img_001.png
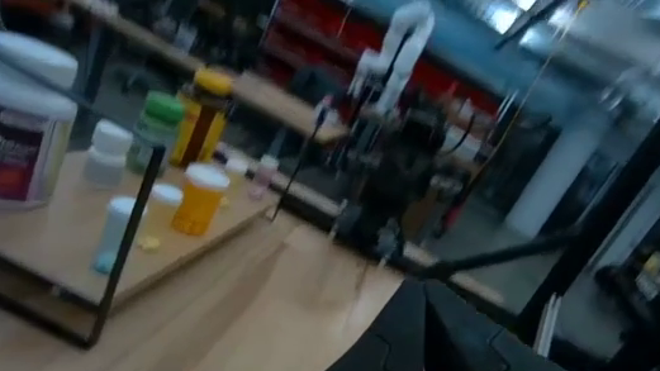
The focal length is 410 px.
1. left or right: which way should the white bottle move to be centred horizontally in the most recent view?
Right
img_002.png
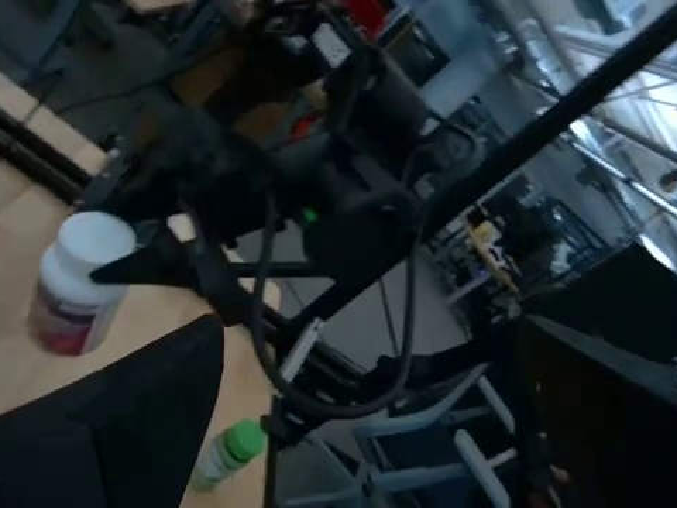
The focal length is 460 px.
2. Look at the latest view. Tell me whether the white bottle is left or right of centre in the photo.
Left
